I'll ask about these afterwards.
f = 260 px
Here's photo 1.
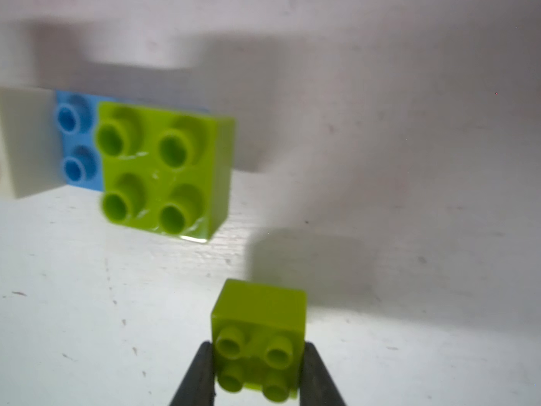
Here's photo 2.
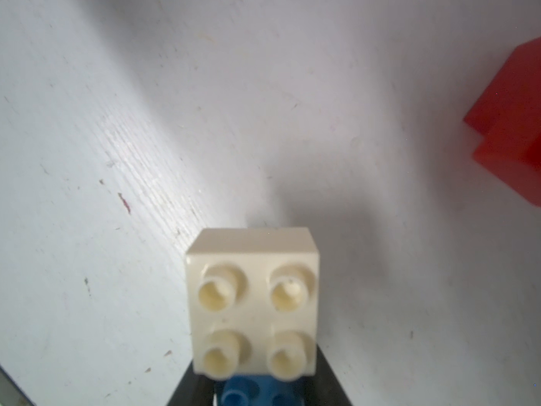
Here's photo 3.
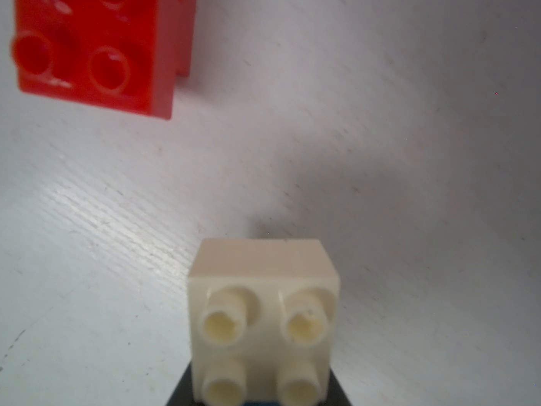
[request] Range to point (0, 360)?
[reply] 114 mm
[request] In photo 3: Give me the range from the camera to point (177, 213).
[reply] 108 mm
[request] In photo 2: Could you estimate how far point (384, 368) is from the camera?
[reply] 139 mm
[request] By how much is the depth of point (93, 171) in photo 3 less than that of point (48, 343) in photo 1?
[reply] 49 mm
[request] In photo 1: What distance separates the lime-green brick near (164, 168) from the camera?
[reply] 64 mm
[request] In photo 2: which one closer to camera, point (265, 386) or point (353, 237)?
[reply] Point (265, 386)
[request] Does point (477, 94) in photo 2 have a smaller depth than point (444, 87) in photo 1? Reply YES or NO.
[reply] NO
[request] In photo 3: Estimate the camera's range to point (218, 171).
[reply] 106 mm
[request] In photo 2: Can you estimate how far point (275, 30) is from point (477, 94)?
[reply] 86 mm
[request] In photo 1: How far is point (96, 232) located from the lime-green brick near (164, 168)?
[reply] 84 mm
